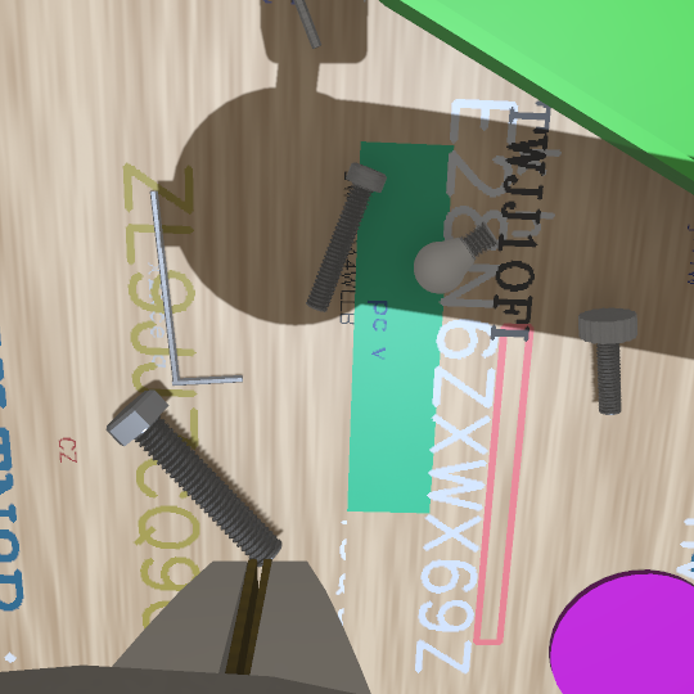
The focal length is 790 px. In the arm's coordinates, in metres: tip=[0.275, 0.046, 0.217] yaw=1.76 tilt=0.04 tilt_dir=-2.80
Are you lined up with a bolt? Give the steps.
Bolt: pixel (345, 233)
Where the gripper would land: (323, 274)
Error right in the image ≈ 0.009 m
Error up in the image ≈ 0.017 m
Image right, in the arm's axes = (cos(yaw), sin(yaw)) = (cos(1.76), sin(1.76)) = (-0.188, 0.982)
Image up, in the arm's axes = (-sin(yaw), cos(yaw)) = (-0.982, -0.188)
Move = error right × image right + error up × image up = 0.009 × (-0.188, 0.982) + 0.017 × (-0.982, -0.188) = (-0.018, 0.006) m
New position = tip + move = (0.275, 0.046) + (-0.018, 0.006) = (0.257, 0.052) m
Distance to move = √((-0.018)² + 0.006²) = 0.019 m
Lined up (within 0.02 m)? 0.019 < 0.02, so yes
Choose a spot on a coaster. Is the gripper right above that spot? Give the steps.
Coaster: pixel (636, 636)
Where the gripper would land: (323, 274)
Error right in the image ≈ 0.154 m
Error up in the image ≈ -0.181 m
Image right, in the arm's axes = (cos(yaw), sin(yaw)) = (cos(1.76), sin(1.76)) = (-0.188, 0.982)
Image up, in the arm's axes = (-sin(yaw), cos(yaw)) = (-0.982, -0.188)
Move = error right × image right + error up × image up = 0.154 × (-0.188, 0.982) + (-0.181) × (-0.982, -0.188) = (0.149, 0.185) m
New position = tip + move = (0.275, 0.046) + (0.149, 0.185) = (0.424, 0.231) m
Distance to move = √(0.149² + 0.185²) = 0.238 m
Lined up (within 0.02 m)? 0.238 ≥ 0.02, so no
